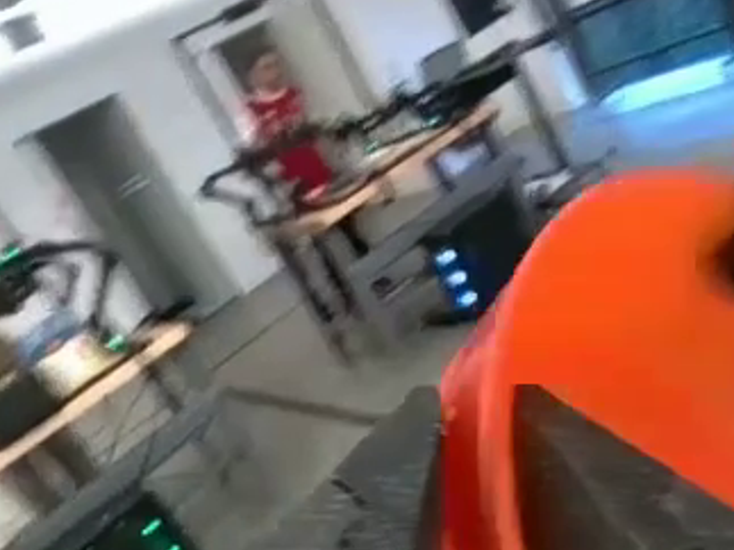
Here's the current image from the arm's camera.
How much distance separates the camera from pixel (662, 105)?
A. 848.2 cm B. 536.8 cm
B
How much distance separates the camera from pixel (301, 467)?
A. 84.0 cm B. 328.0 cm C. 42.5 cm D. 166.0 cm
B
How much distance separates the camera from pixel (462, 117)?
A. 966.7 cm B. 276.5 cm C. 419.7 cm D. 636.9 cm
C
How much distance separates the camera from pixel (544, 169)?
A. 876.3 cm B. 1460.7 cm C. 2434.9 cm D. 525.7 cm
D
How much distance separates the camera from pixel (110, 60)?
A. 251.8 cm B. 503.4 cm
B
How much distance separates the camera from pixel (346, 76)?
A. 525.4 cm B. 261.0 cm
A
